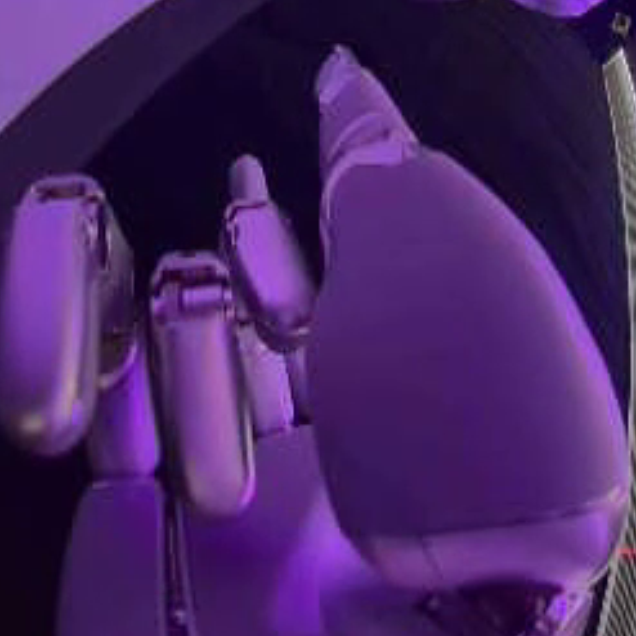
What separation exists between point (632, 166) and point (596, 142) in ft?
0.937

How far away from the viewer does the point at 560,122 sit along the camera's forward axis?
50.43 inches

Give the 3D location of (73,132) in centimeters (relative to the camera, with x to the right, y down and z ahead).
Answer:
(-19.9, -10.6, 22.3)

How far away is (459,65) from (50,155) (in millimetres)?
1285

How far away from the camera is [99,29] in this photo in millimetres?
172

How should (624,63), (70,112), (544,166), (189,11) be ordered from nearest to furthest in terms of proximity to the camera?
(70,112) < (189,11) < (544,166) < (624,63)

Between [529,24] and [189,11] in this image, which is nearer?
[189,11]

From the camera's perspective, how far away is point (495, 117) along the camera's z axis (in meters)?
1.075

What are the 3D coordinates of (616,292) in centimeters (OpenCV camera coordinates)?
(131.8, -2.0, 120.3)

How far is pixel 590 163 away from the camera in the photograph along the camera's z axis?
4.378 ft

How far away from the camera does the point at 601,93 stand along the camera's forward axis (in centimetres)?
165.1

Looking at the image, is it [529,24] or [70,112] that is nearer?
[70,112]

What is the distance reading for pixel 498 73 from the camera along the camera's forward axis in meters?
1.145

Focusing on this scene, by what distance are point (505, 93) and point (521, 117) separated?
101mm

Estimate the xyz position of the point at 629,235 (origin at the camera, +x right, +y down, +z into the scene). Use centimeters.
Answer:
(156.5, -24.7, 129.7)

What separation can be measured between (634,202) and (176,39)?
6.910ft

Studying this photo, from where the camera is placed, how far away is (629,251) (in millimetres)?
1270

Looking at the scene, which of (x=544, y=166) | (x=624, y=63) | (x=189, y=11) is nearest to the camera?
(x=189, y=11)

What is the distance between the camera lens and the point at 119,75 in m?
0.232

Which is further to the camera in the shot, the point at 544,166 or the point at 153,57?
the point at 544,166

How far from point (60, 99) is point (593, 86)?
105.45 inches

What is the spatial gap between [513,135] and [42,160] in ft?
4.527

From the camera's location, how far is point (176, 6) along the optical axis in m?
0.236
